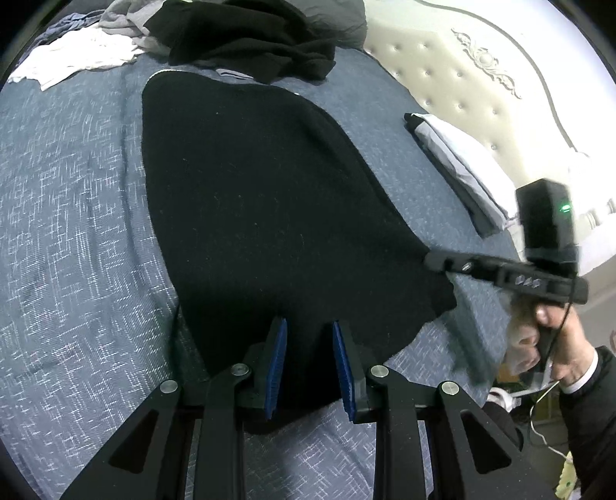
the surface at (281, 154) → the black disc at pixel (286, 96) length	Not in the image
